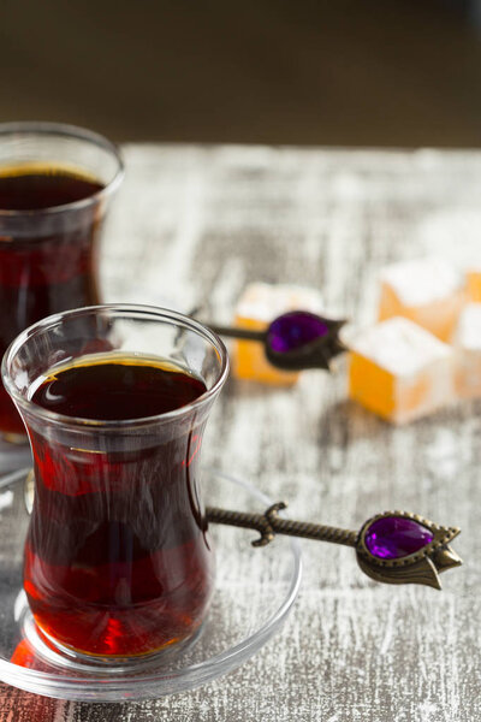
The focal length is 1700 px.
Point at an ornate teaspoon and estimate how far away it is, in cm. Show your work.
Location: (372, 542)
Edges: (0, 480), (458, 556)
Span in the image = √((458 − 0)² + (556 − 480)²) = 464 px
Actual span ≈ 11.5 cm
Depth = focal length × actual span / span in the image = 1700 × 11.5 / 464 = 42.1 cm
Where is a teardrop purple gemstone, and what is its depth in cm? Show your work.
Location: (396, 537)
Edges: (364, 539), (432, 533)
Span in the image = √((432 − 364)² + (539 − 533)²) = 68 px
Actual span ≈ 1.7 cm
Depth = focal length × actual span / span in the image = 1700 × 1.7 / 68 = 42.5 cm
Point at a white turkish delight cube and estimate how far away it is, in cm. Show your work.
Location: (401, 371)
Edges: (350, 350), (453, 392)
Span in the image = √((453 − 350)² + (392 − 350)²) = 111 px
Actual span ≈ 3.5 cm
Depth = focal length × actual span / span in the image = 1700 × 3.5 / 111 = 53.6 cm
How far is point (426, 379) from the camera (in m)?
0.530
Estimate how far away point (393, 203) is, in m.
0.670
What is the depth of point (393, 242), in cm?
63.9
